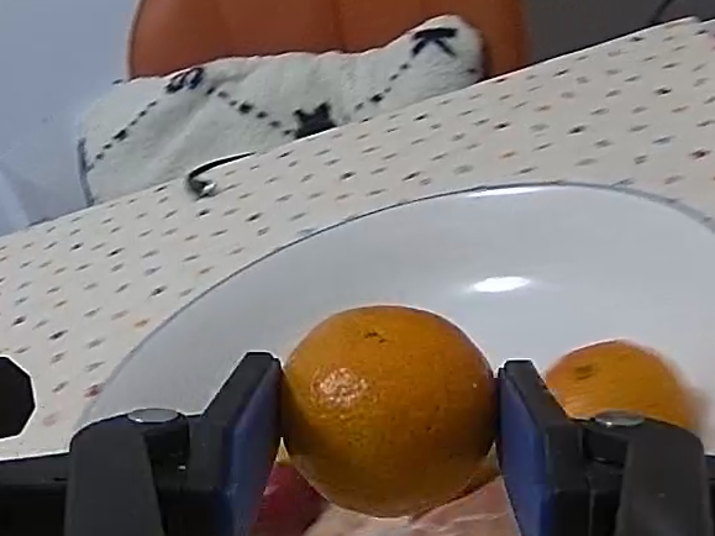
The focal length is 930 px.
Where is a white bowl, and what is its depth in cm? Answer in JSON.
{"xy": [542, 268], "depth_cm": 30.5}
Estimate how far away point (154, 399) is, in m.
0.289
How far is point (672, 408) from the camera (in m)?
0.204
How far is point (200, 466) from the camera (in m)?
0.096
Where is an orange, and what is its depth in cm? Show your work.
Location: (392, 419)
Edges: (388, 306), (388, 516)
Size in pixels = 516 − 306 = 210 px
Real size ≈ 3.0 cm
Depth = focal length × real size / size in pixels = 930 × 3.0 / 210 = 13.3 cm
